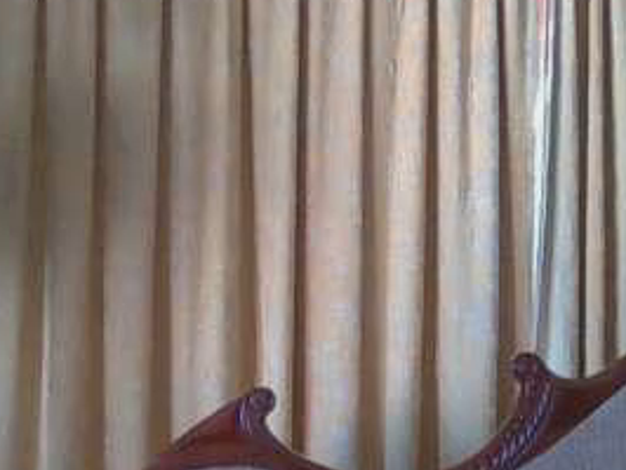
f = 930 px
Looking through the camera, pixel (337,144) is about 8.1 feet away.
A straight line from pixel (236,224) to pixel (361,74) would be 1.7 feet long.
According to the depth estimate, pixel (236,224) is 8.1 feet from the camera.
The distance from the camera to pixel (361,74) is 8.2 feet.
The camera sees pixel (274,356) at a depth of 8.0 feet.
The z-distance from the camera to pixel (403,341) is 8.0 feet.
